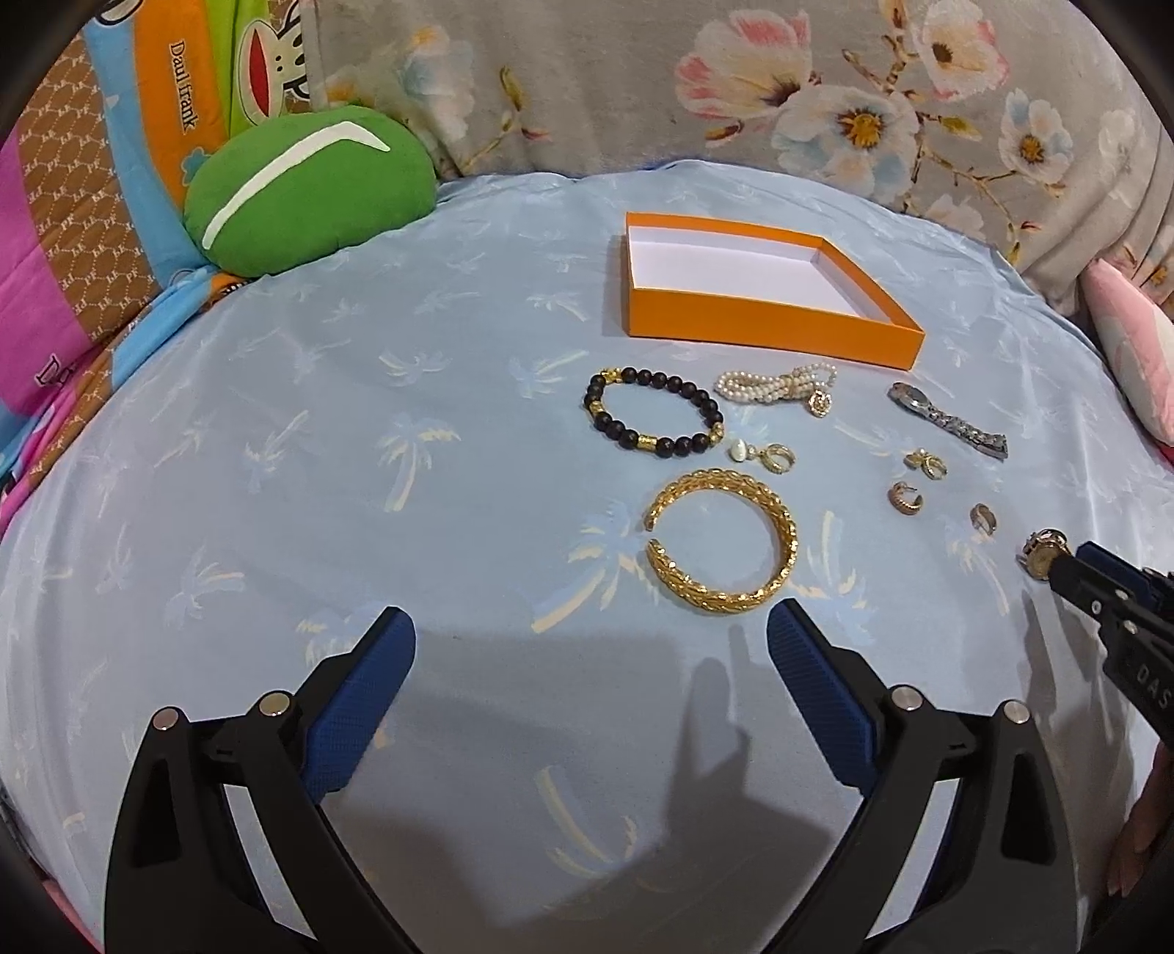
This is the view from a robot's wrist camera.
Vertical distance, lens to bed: 13.3 centimeters
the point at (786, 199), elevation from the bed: 4.7 centimeters
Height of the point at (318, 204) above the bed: 6.6 centimeters
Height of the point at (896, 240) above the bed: 3.9 centimeters
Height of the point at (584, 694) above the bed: 0.0 centimeters
